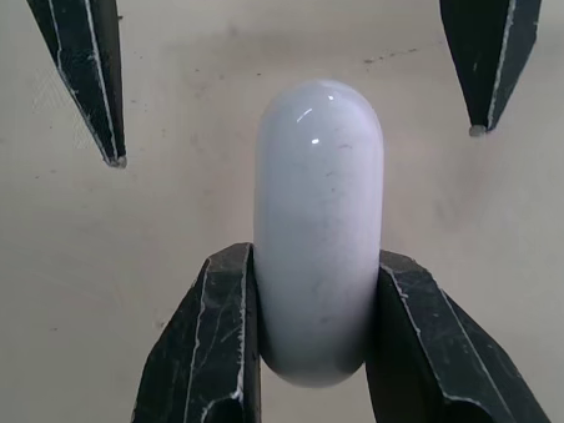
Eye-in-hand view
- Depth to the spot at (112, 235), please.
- About 14.0 cm.
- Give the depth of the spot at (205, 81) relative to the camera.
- About 15.8 cm.
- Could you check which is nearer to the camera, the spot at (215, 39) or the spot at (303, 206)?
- The spot at (303, 206).
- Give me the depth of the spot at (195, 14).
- About 16.3 cm.
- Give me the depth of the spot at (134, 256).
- About 13.9 cm.
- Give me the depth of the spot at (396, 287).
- About 7.5 cm.
